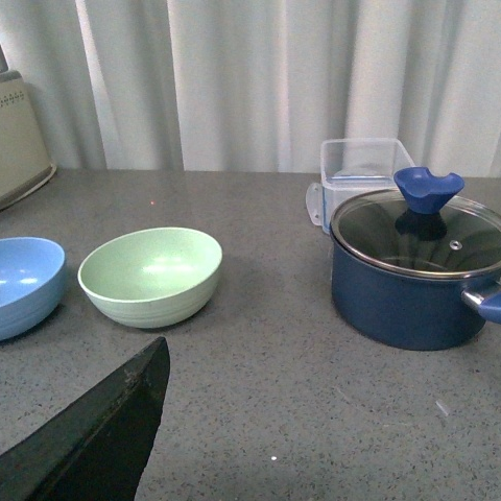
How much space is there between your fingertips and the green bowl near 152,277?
Looks like 38.7 centimetres.
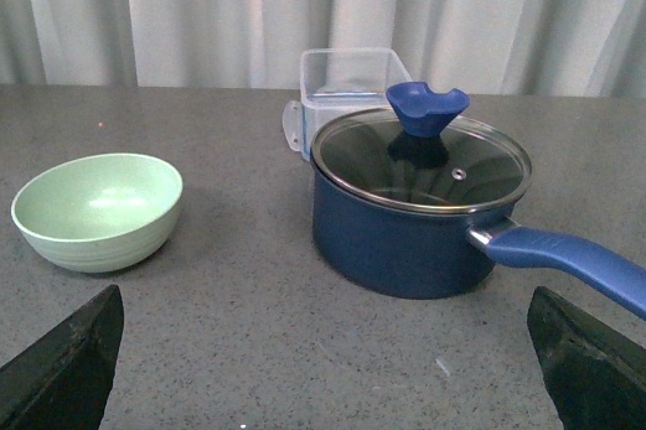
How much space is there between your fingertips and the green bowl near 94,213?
Looks like 38.9 centimetres.
